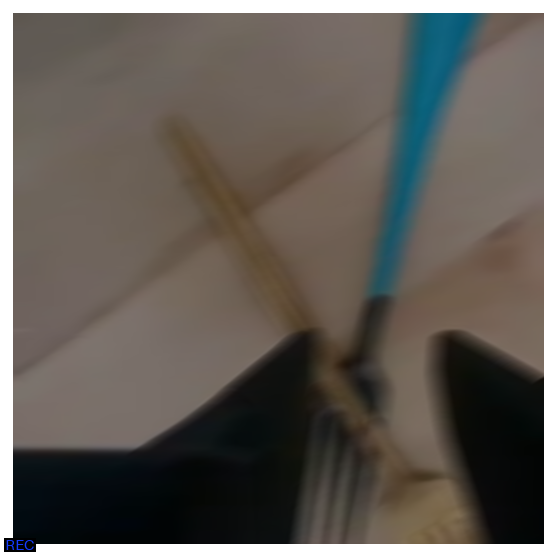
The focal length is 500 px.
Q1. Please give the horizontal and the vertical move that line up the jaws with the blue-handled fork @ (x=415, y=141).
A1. I'd say 0.5 in right and 1.6 in up.

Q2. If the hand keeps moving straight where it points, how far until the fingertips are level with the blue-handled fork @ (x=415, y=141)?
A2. The blue-handled fork @ (x=415, y=141): 2.2 in.

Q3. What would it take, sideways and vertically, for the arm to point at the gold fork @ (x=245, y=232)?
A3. Slide 1.5 in left and 0.6 in up.

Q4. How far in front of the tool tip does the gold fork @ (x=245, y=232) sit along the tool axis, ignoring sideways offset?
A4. 1.9 in more.

